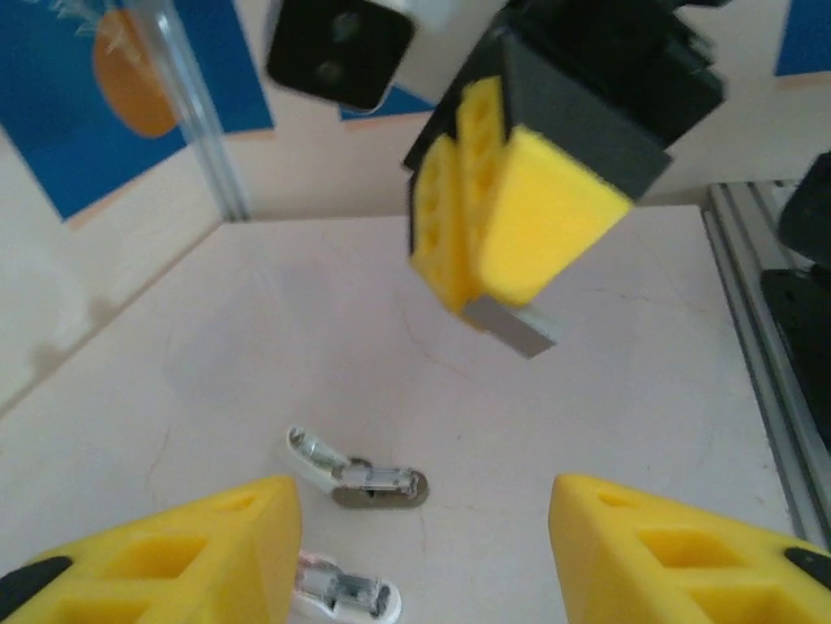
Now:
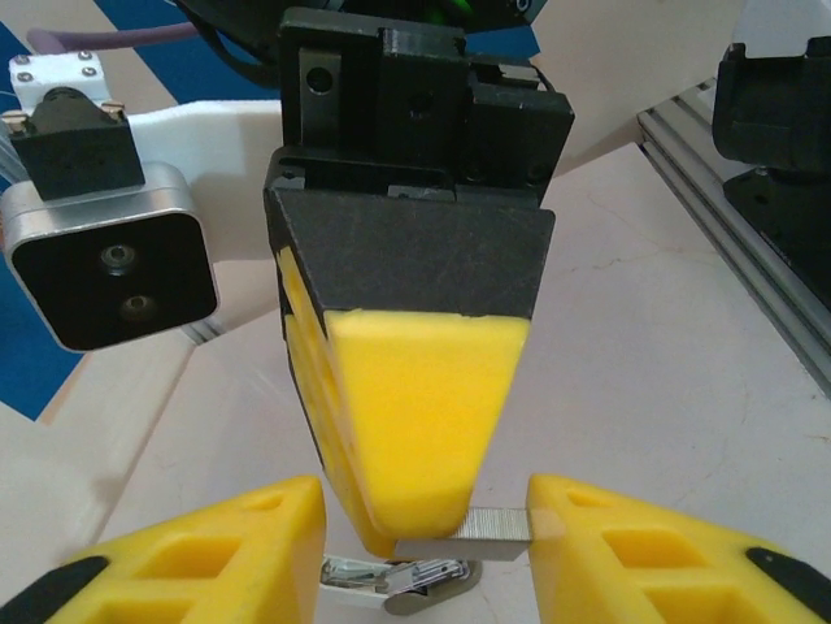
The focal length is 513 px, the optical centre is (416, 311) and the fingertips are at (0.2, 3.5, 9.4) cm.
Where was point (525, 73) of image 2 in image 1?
[705, 52]
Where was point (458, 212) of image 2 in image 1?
[615, 121]
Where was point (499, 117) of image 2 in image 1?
[668, 77]
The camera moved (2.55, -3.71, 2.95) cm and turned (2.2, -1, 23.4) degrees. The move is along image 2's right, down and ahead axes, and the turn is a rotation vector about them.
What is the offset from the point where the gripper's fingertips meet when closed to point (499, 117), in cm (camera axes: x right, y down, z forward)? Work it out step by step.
Same point in image 1: (668, 77)
Lens distortion: small
With the camera's turn undone = (668, 77) rotated by (-2.2, 1, -23.4) degrees = (565, 18)
Disparity in y = 18 - 117 = -99 px
Pixels from centre = 18 - 311 = -293 px
Depth = (focal length * move down - pixels from centre * move ahead) / disparity = (513 * (-3.71) - (-293) * 2.95) / (-99) = (-1903.23 - (-864.35)) / (-99) = -1038.88 / (-99) = 10.5 cm
Right of the camera = (x - centre x) * depth / focal length = (499 - 416) * 10.5 / 513 = 1.7 cm
Down from the camera = (y - centre y) * depth / focal length = (117 - 311) * 10.5 / 513 = -4.0 cm
From the fingertips = (right, down, depth) - fingertips = (1.7, -4.0, 10.5) - (0.2, 3.5, 9.4) = (1.5, -7.5, 1.1) cm
Is that point where the fingertips would close? no
